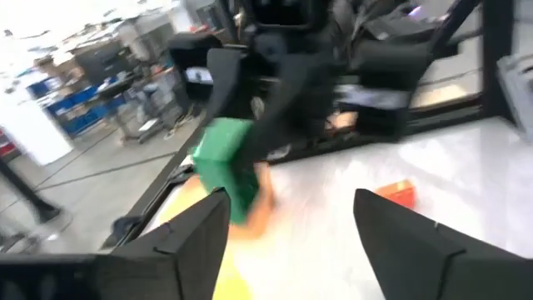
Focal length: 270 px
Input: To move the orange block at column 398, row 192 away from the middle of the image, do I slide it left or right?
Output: right
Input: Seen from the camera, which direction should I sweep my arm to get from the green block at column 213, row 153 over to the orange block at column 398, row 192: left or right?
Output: right
